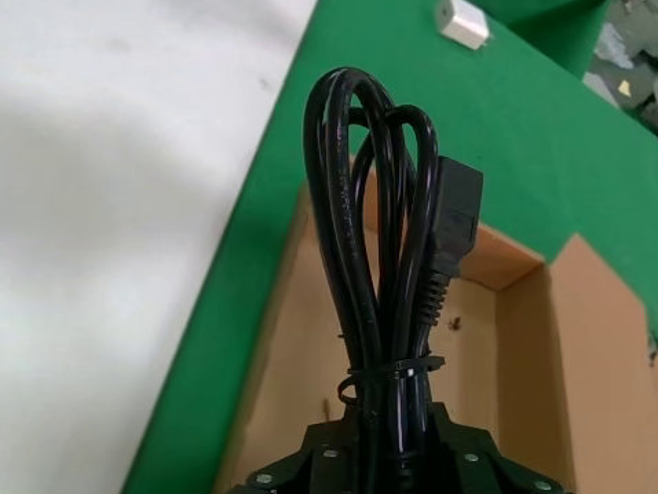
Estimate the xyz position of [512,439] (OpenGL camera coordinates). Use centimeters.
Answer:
(11.7, -12.3, -34.1)

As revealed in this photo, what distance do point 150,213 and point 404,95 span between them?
10.79 inches

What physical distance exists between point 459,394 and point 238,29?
320 mm

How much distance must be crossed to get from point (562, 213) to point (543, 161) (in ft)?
0.217

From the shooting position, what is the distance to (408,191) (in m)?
0.147

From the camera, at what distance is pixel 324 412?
0.993 ft

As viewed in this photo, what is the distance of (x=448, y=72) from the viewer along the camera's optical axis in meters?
0.549

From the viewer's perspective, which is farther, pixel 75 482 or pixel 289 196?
pixel 289 196

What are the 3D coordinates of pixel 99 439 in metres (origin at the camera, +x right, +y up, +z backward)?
(-0.100, -0.084, -0.247)

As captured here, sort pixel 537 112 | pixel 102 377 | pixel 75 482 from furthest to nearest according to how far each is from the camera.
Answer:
pixel 537 112 → pixel 102 377 → pixel 75 482

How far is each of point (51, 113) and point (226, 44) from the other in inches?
5.84

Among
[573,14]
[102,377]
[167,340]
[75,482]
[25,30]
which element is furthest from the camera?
[573,14]

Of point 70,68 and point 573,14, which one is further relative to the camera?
point 573,14

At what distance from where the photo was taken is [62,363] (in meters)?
0.254

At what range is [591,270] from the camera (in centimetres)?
41.4

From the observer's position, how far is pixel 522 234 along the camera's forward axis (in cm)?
47.3

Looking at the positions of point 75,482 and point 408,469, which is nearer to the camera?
point 408,469

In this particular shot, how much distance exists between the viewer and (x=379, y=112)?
14.9 centimetres

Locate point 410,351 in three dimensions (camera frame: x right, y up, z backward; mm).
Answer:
(21, -26, -135)

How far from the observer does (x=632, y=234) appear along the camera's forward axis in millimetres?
572

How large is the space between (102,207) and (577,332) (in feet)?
1.022

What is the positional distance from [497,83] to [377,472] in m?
0.552

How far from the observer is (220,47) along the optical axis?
40.4cm
